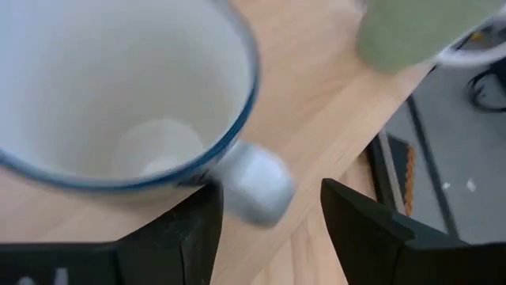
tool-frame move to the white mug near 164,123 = Left 2.8 inches; up 0.3 inches; forward 3.0 inches.
